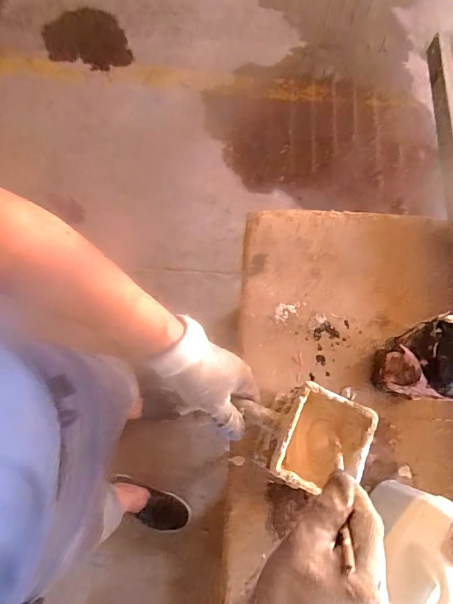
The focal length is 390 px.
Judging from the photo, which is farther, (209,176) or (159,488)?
(209,176)

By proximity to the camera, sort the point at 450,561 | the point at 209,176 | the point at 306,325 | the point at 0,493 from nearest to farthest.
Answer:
1. the point at 0,493
2. the point at 450,561
3. the point at 306,325
4. the point at 209,176

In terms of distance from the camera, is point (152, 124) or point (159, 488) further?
point (152, 124)

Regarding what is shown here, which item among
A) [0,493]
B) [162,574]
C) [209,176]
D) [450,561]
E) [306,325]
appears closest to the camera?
[0,493]

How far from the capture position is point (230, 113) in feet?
5.560

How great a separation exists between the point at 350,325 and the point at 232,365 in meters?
0.283

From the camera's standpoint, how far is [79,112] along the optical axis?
1676 mm

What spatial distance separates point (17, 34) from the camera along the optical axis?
1722 millimetres

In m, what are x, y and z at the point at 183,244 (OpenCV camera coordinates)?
(-0.153, -0.215, 1.471)

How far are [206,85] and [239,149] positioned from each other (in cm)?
36.0

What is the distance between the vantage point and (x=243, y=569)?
1.880 ft

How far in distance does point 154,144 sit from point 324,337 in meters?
1.300

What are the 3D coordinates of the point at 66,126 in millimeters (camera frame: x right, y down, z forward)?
(-639, -711, 1640)

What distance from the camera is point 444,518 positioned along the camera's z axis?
0.410 metres

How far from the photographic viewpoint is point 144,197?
1.543 m

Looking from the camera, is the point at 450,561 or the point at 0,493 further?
the point at 450,561

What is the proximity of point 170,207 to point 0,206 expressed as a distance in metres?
1.197

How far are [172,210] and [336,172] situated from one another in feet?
2.242

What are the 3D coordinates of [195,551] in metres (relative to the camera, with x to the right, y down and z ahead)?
(-0.091, 0.760, 1.231)

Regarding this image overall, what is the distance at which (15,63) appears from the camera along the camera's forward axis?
5.629 feet

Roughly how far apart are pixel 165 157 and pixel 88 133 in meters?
0.320

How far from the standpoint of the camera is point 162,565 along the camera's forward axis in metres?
1.228

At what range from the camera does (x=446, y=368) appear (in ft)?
1.388
